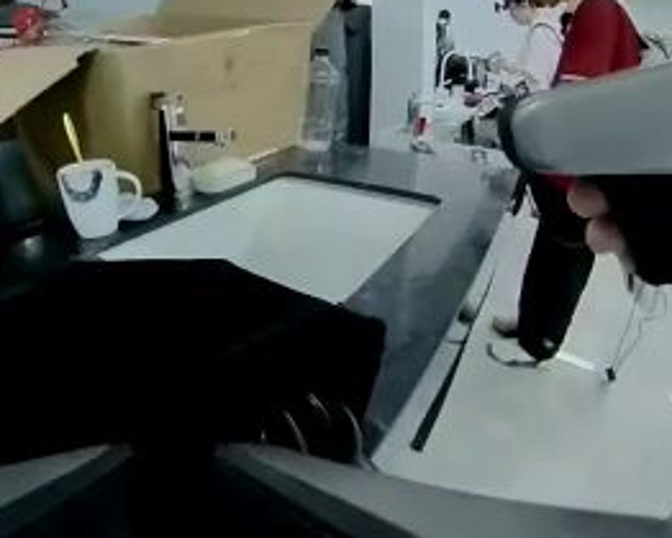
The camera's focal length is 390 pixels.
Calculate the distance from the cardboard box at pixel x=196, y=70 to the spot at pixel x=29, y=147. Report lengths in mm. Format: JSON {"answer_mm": 478}
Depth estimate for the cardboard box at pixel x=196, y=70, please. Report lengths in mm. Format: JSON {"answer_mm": 579}
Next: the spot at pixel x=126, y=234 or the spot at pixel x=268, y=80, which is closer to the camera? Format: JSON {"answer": "spot at pixel x=126, y=234"}
